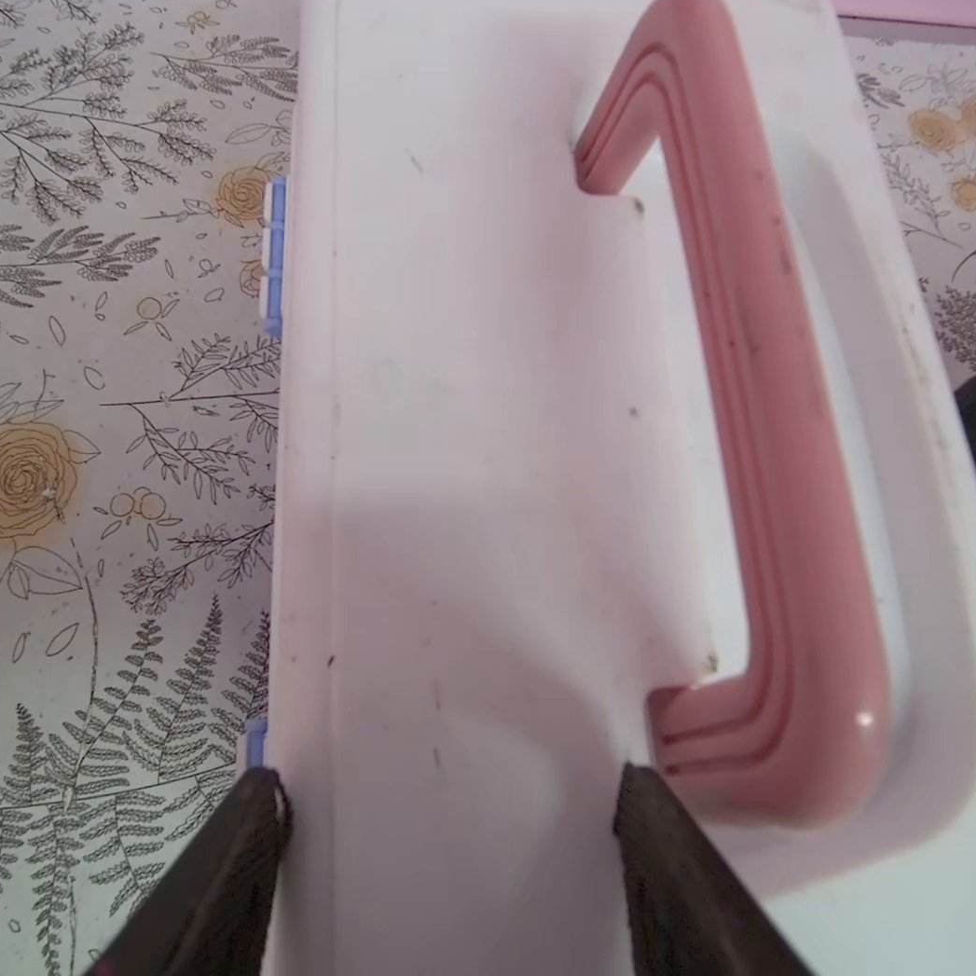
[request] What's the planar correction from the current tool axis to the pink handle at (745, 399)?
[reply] 3.8 centimetres to the right and 5.7 centimetres up
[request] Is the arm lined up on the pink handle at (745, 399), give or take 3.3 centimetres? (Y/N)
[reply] N
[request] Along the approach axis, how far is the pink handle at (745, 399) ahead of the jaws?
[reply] 1.1 centimetres
